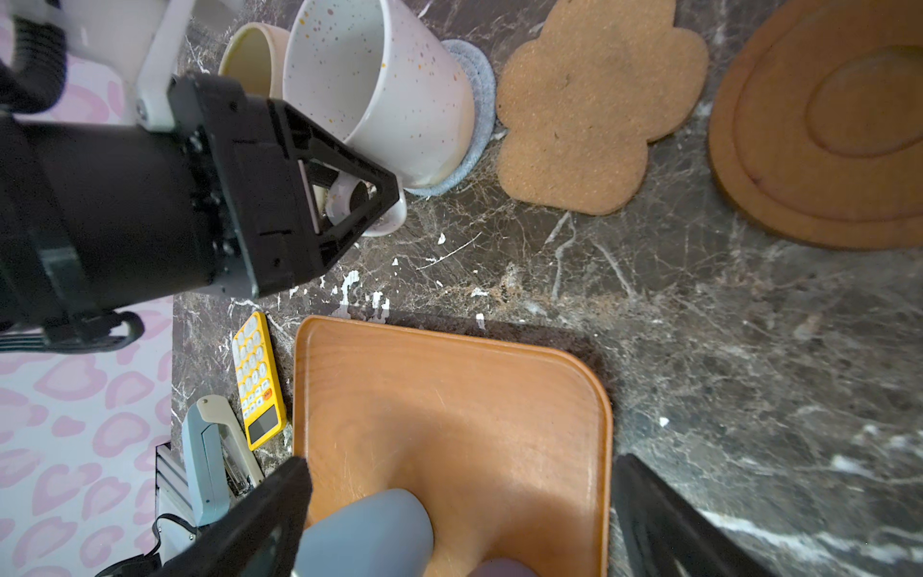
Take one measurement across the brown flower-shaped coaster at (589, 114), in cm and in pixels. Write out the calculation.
Actual size ≈ 11.1 cm
Edge pixels: (498, 106), (693, 108)
Apparent size = √((693 - 498)² + (108 - 106)²) = 195 px
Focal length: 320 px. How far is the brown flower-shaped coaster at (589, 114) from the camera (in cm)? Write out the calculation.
Distance = focal length × actual size / apparent size = 320 × 11.1 / 195 = 18.2 cm
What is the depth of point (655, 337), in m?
0.177
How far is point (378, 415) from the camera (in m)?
0.290
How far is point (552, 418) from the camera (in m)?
0.204
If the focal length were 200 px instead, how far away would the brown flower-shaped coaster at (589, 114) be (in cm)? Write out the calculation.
Distance = focal length × actual size / apparent size = 200 × 11.1 / 195 = 11.4 cm
